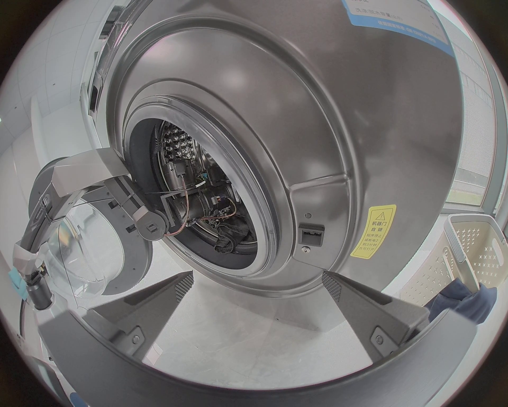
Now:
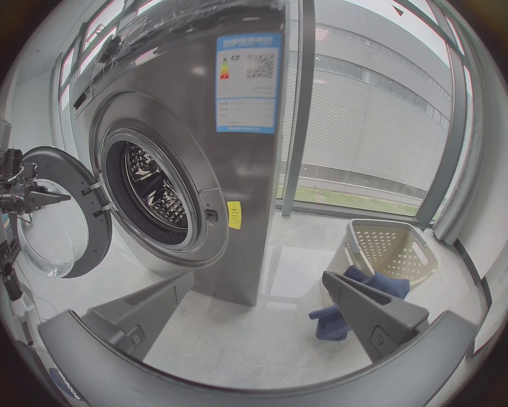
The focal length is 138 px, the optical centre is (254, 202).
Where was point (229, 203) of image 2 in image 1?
[374, 211]
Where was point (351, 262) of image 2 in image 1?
[451, 275]
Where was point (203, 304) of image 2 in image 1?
[261, 327]
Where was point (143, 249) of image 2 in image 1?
[190, 266]
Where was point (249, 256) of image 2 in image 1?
hidden
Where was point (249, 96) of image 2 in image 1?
out of view
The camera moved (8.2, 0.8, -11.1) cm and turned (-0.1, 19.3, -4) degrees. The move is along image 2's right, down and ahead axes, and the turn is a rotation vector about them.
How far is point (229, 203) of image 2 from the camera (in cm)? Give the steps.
Match in image 1: (374, 211)
Lens distortion: too large to triangulate
Estimated depth ≈ 20.3 cm
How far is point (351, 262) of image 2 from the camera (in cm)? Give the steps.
Match in image 1: (451, 275)
Lens distortion: too large to triangulate
Estimated depth ≈ 33.3 cm
